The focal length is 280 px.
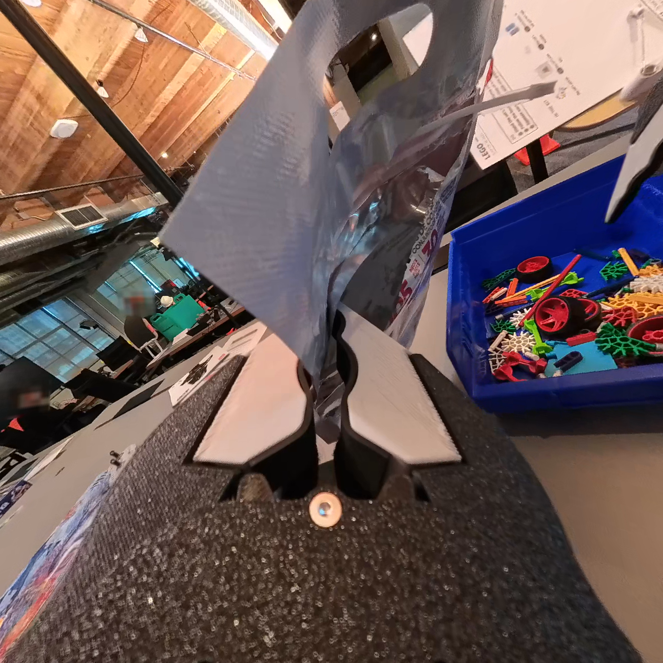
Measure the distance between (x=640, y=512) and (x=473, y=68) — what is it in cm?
28.6

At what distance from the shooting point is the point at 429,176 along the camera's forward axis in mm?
125

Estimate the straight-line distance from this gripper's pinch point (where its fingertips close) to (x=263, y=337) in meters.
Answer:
0.60

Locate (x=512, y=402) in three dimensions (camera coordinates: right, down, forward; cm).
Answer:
(16.7, 6.5, 25.6)

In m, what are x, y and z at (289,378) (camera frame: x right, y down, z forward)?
(-0.013, 0.015, 0.085)

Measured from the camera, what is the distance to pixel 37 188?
174.85 inches

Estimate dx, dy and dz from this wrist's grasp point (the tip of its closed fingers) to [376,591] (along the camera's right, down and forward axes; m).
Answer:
(0.007, 0.055, -0.110)

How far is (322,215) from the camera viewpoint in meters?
0.09

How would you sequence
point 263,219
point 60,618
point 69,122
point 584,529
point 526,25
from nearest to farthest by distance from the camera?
point 60,618
point 263,219
point 584,529
point 526,25
point 69,122

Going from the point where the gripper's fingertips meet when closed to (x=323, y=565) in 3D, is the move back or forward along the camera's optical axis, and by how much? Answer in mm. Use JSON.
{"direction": "back", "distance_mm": 107}

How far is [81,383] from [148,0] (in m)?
3.83

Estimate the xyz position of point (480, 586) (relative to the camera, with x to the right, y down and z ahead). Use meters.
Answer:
(0.023, 0.039, 0.042)

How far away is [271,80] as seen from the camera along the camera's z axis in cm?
6.6

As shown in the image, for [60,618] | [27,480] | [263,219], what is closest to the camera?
[60,618]

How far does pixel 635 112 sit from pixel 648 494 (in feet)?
12.08

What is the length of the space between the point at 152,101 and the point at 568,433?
220.43 inches

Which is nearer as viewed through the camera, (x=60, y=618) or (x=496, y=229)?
(x=60, y=618)

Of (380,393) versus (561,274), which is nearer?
(380,393)

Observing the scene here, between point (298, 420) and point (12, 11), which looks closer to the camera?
point (298, 420)

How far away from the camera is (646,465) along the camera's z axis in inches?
8.04

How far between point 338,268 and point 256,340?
66.0 cm

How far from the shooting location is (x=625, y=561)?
0.18 meters

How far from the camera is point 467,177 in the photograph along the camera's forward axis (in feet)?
4.42

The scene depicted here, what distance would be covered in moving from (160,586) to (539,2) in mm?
621

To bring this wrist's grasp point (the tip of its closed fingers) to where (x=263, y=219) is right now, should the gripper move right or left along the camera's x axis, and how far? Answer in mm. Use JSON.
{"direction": "left", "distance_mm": 17}

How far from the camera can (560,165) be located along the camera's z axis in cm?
238.2

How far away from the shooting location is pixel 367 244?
12.0 centimetres
